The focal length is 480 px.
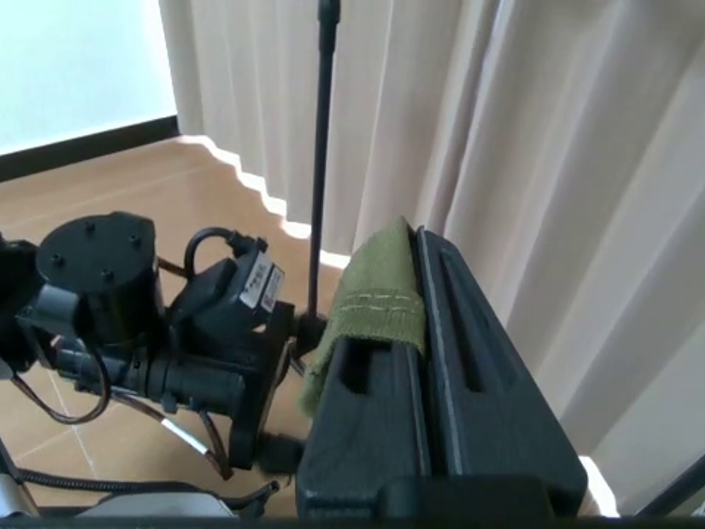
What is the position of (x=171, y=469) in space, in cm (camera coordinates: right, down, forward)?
(-35.4, 40.1, 94.6)

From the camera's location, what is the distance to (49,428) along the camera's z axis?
3.317 ft

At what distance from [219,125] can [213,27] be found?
0.304 metres

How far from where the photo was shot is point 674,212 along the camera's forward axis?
663mm

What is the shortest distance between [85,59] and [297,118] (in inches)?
34.13

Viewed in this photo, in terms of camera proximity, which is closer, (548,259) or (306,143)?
(548,259)

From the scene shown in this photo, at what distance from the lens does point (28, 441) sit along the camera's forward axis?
985 mm

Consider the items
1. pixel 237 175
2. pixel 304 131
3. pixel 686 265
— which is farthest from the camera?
pixel 237 175

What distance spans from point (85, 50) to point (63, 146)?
0.335 metres

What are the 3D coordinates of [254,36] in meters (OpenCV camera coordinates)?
(-0.224, -0.529, 1.111)

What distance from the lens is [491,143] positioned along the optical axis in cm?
78.1

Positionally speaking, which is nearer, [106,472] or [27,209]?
[106,472]

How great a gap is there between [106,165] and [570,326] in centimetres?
156.3

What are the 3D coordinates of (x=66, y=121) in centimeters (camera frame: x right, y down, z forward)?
(-95.5, -48.1, 163.2)

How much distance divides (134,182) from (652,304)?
5.010 feet

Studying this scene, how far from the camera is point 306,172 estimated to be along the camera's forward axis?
1.285m

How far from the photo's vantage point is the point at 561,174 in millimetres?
744

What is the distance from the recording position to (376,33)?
895 millimetres

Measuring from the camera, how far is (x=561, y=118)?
0.719 metres

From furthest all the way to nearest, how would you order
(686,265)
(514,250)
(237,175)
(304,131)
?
(237,175)
(304,131)
(514,250)
(686,265)

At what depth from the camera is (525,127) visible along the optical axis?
2.413 ft

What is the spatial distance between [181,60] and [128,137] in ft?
1.612

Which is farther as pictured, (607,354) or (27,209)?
(27,209)
